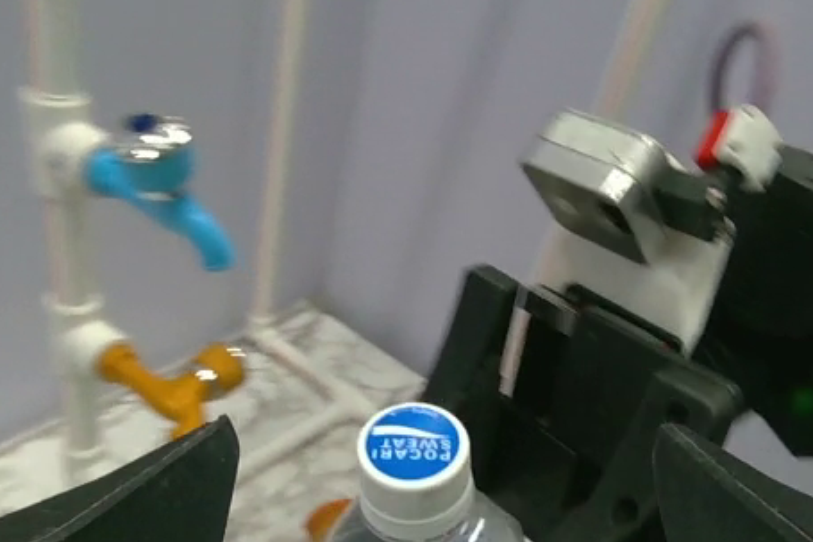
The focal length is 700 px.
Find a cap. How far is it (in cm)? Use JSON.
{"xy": [417, 489], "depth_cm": 17.0}
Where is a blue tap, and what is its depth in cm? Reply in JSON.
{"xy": [145, 170], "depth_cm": 35.4}
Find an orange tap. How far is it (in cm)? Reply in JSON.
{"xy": [177, 396], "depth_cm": 48.4}
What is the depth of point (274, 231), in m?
0.91
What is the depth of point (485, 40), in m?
0.85
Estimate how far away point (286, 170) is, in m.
0.86
